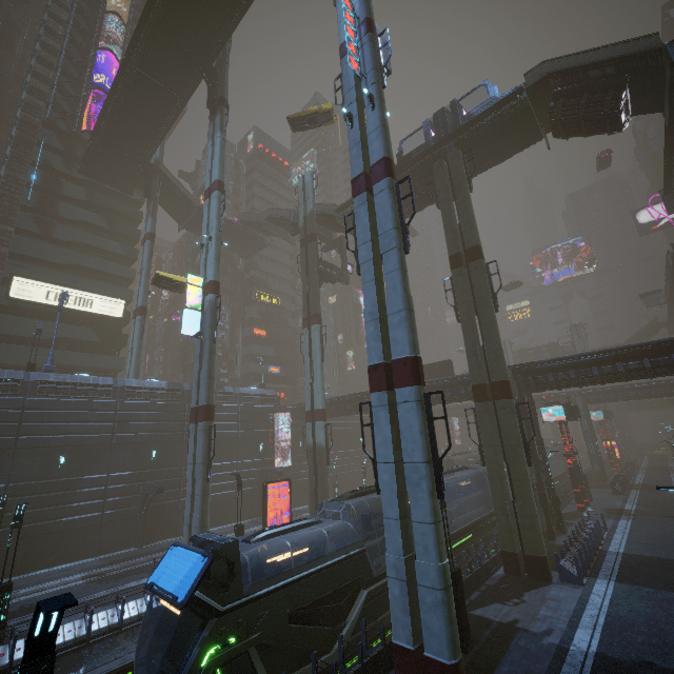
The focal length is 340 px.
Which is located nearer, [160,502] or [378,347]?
[378,347]

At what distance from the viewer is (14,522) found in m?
14.9

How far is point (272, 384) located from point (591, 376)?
137 feet

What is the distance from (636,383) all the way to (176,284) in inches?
2254

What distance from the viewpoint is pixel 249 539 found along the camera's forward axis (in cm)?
1157

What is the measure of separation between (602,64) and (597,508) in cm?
3488

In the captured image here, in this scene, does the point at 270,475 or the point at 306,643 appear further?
the point at 270,475

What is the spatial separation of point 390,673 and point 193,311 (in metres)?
21.6

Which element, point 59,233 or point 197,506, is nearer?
point 197,506

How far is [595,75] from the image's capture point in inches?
822

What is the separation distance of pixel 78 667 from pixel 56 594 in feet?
27.6

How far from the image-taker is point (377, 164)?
1495 cm

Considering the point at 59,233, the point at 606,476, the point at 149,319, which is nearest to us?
the point at 59,233

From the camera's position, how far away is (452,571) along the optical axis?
12.6 m

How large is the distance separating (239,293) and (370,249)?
153 ft

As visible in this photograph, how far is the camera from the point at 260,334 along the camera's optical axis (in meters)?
54.6

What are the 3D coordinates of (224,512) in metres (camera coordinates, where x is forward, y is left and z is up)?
(34.12, 11.36, -17.76)

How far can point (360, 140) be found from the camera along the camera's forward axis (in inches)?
632

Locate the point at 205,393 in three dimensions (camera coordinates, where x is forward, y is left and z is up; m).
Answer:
(22.33, 8.69, -3.73)

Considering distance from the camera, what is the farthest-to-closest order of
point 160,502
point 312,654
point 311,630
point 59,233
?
point 59,233 → point 160,502 → point 311,630 → point 312,654

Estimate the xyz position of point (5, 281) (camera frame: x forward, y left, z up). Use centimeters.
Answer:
(3578, 3517, 587)

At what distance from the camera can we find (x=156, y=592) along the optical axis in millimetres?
9602

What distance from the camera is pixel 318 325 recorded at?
32.1m
